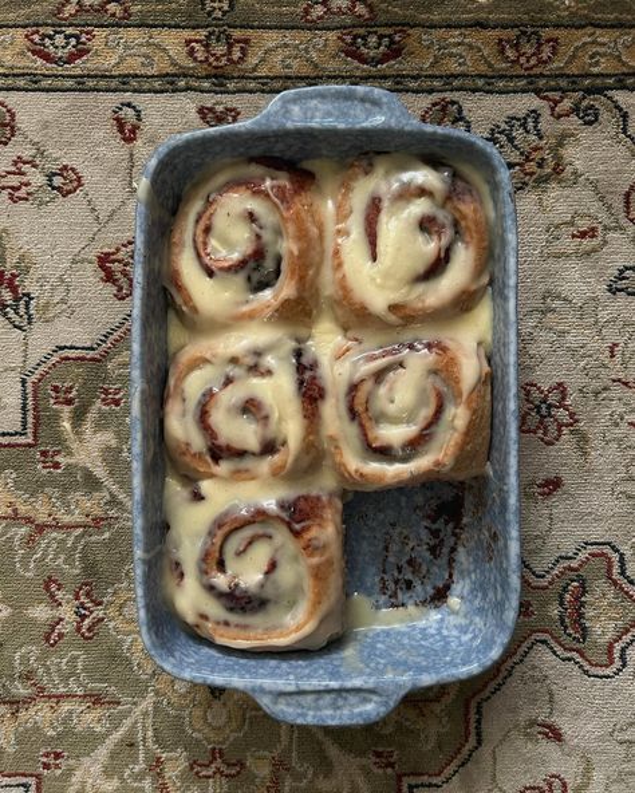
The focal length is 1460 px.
[request] Distance from point [426, 500] to the cinnamon roll located at [261, 573], in centimeters?
[reply] 11.6 cm.
[request] I need the actual distance from point [146, 350] to point [587, 153], not the on-screen one. Answer in centimeters.
[reply] 28.3 cm.
[request] Under 38 cm from the camera, point [587, 153]?
[reply] No.
[request] Depth of the cinnamon roll located at [261, 573] from the viewer, in centimeters?
[reply] 75.0 cm.
[request] Give me the range from the camera to point [146, 350]. Answer in centimeters.
[reply] 74.1 cm.
[request] Need depth of point [358, 184] from the camera. Answer in centimeters.
[reply] 74.8 cm.
